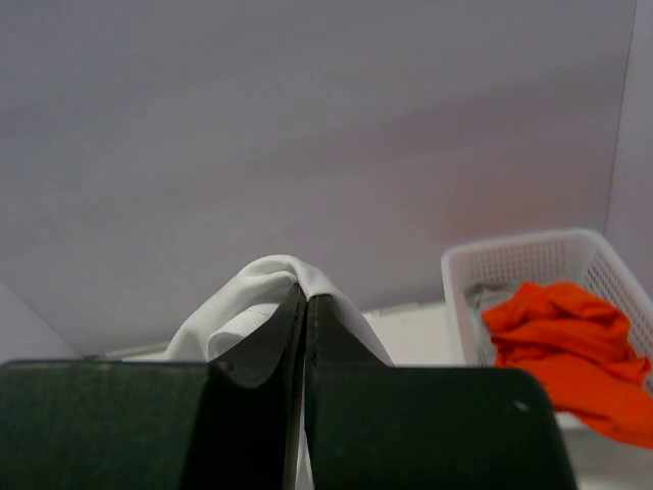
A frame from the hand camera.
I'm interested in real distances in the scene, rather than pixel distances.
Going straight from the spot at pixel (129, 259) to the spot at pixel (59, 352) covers 14.5 inches.
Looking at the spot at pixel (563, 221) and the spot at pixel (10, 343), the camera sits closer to the spot at pixel (563, 221).
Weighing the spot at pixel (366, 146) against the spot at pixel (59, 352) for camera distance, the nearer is the spot at pixel (366, 146).
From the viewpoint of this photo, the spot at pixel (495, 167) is 25.1 inches away.
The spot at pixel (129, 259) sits 31.5 inches from the camera.
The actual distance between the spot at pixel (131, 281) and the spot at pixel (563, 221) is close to 33.2 inches.
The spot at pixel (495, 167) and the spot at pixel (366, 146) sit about 8.3 inches from each other.
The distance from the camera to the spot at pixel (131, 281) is 32.9 inches.
